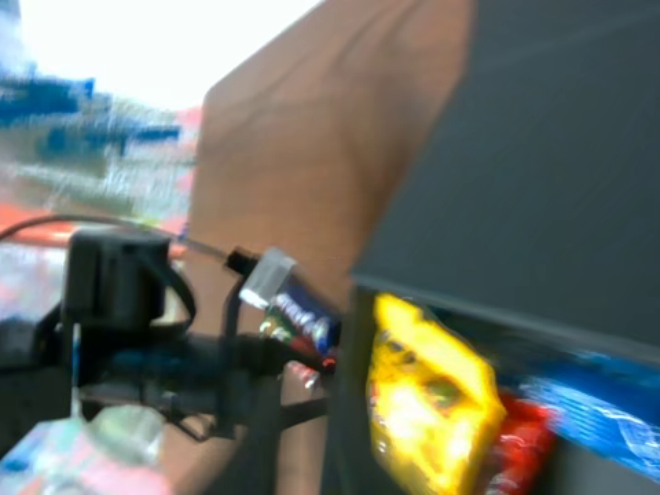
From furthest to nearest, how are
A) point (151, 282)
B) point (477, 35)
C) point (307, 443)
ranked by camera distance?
point (307, 443) > point (477, 35) > point (151, 282)

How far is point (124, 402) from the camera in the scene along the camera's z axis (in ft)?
0.976

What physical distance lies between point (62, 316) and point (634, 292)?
11.95 inches

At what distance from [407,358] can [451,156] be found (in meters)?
0.130

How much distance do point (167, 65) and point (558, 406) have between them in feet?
3.328

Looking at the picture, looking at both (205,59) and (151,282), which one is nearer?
(151,282)

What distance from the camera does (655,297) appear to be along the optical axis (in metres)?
0.162

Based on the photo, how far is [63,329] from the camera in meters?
0.274

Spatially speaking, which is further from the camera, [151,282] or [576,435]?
[151,282]

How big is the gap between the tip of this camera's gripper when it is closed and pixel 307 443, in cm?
40.3

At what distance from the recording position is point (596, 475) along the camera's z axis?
235 millimetres

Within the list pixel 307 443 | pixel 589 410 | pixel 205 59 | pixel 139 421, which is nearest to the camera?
pixel 589 410

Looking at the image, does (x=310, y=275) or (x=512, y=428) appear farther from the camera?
(x=310, y=275)

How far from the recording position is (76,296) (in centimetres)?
28.1

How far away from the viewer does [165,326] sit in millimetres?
321

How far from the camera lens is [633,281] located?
0.171 meters

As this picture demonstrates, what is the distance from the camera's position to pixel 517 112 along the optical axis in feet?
0.874

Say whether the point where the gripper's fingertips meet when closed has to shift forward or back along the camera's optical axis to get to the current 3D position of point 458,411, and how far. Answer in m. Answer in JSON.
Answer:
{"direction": "forward", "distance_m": 0.130}

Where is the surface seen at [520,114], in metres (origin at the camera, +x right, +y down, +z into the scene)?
(0.109, -0.077, 0.264)

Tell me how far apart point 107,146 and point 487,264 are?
3.501ft

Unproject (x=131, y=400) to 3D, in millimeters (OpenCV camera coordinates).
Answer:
(-137, 105, 297)

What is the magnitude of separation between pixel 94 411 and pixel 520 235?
0.303 m

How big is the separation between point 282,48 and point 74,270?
45.4 cm

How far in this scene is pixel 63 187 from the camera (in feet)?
3.318

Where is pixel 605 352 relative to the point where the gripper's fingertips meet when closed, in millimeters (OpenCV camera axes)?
(105, 3, 71)

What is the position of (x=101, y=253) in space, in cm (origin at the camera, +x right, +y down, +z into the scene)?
(-15.2, 0.4, 28.5)

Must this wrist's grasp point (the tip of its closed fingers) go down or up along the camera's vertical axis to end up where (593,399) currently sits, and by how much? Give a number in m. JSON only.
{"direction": "down", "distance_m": 0.033}
